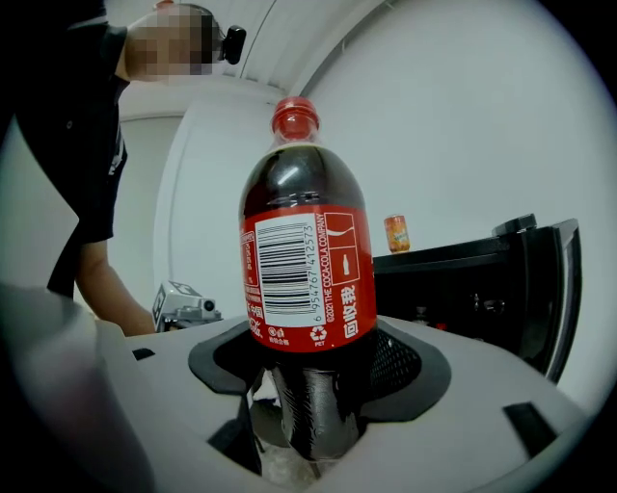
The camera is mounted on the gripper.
How far does the spot at (200, 256) sit from the bottle near (307, 280)?
a: 332 mm
b: 1403 mm
c: 868 mm
d: 537 mm
-> c
camera to the bottle near (307, 280) distance pls
a: 135 mm
b: 69 mm
-> b
What's the distance to the spot at (407, 188) from the camera position?
a: 50 mm
b: 240 mm
c: 109 mm
d: 528 mm
-> d
